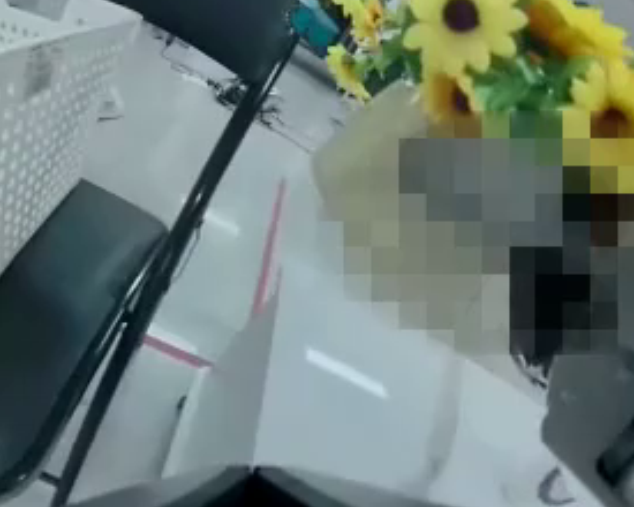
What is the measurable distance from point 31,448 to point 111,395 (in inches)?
6.51

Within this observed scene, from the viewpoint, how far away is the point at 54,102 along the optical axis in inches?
7.90

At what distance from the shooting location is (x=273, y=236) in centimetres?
135.7

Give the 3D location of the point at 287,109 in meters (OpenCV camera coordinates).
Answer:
(-0.225, -1.225, 2.874)

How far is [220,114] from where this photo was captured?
6.605 ft

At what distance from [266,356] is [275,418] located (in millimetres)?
73

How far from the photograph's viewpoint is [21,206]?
22.4 cm

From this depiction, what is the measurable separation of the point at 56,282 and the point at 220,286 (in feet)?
2.369

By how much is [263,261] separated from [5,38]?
99.7 centimetres

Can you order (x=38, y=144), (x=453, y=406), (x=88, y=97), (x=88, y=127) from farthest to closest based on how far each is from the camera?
(x=453, y=406), (x=88, y=127), (x=88, y=97), (x=38, y=144)

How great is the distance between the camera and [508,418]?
0.574 m

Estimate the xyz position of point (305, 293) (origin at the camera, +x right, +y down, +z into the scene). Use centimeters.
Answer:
(-1.4, 5.2, 44.9)

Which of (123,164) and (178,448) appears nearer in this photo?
(178,448)

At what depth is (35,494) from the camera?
362 millimetres

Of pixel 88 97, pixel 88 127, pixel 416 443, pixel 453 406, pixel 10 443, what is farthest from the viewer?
pixel 453 406

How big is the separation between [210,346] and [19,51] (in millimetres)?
767

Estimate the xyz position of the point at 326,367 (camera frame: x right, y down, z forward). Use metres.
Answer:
(0.013, 0.127, 0.379)

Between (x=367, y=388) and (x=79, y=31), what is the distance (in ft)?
1.428

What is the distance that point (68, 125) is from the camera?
24.9cm

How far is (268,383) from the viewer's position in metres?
0.314

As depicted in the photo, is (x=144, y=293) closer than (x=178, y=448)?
Yes

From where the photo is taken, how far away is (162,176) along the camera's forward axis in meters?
1.240

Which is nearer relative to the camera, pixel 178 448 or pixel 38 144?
pixel 38 144
